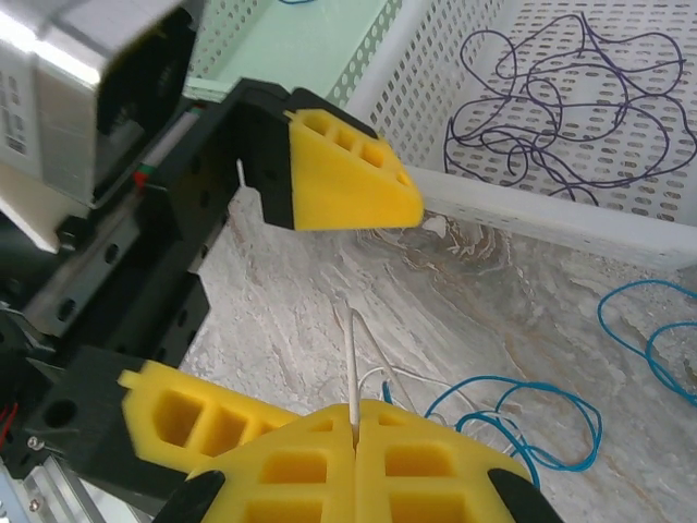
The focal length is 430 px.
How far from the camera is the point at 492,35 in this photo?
40.8cm

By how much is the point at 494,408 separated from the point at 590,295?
10.2 centimetres

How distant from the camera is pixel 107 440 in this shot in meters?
0.086

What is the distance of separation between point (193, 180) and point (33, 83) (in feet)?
0.231

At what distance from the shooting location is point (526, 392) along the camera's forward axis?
0.279m

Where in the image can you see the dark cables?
(554, 99)

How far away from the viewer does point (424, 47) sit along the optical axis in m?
0.337

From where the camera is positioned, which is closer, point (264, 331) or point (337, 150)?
point (337, 150)

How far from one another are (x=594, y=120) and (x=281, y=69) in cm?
34.2

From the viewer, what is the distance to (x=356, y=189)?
17.2 cm

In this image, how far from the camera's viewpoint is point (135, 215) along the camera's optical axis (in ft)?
0.430

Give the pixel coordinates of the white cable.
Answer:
(352, 365)

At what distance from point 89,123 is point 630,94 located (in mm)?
397

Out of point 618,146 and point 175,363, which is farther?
point 618,146

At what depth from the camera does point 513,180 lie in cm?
34.0

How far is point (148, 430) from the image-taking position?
8.9cm

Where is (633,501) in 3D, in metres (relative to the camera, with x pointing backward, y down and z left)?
(-0.238, 0.136, -0.160)

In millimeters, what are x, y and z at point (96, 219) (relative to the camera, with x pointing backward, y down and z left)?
(-124, -12, 74)

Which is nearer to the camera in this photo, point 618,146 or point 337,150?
point 337,150
